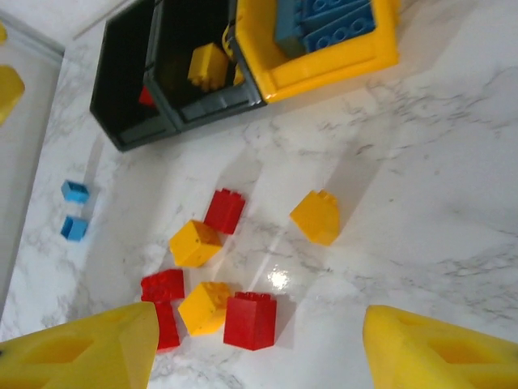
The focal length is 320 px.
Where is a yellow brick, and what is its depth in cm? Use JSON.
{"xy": [195, 243], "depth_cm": 31.2}
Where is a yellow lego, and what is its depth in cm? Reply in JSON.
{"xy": [202, 311], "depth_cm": 28.7}
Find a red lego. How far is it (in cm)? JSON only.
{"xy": [251, 311], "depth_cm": 25.9}
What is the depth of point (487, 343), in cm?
6.7
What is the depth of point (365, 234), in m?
0.25
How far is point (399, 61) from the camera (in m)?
0.27
